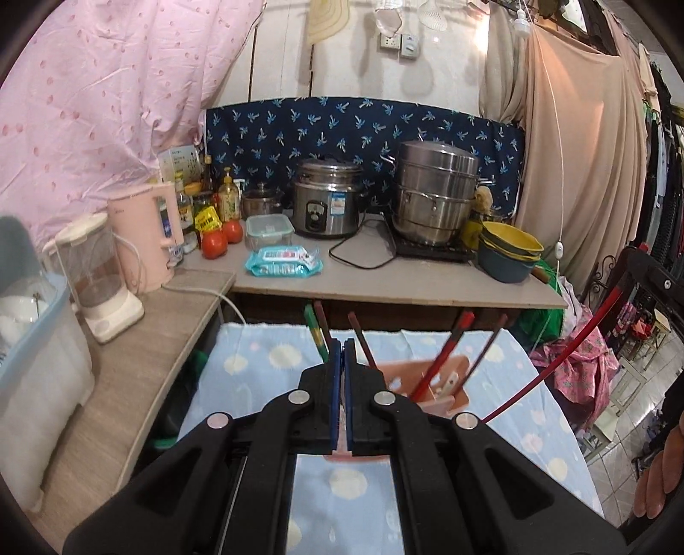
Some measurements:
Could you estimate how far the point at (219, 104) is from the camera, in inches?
It's 37.6 inches away.

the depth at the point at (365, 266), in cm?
Somewhere near 75.9 centimeters.

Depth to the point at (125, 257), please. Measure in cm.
Looks like 44.9 centimeters.

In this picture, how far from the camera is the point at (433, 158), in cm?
67.9 centimeters.

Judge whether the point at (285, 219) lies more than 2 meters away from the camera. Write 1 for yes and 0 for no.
0

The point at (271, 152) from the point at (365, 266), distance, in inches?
Estimated: 26.9 inches.

